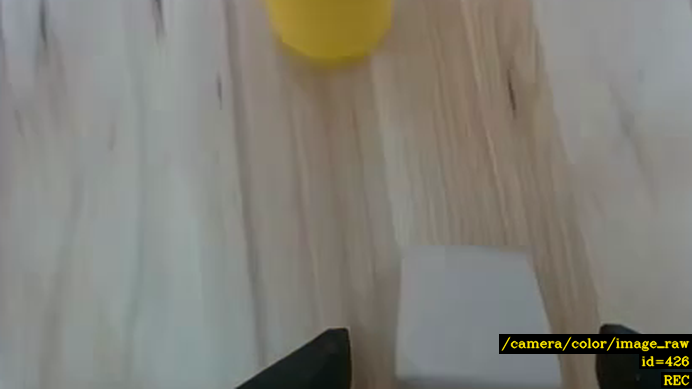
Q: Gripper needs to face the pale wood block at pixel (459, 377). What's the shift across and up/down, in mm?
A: 3mm to the left and 7mm down
